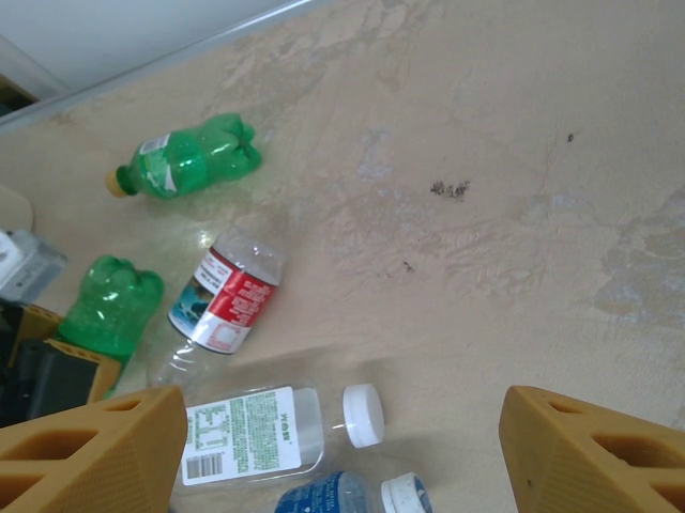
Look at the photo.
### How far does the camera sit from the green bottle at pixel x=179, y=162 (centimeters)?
38.9 cm

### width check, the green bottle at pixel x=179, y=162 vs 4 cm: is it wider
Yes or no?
yes

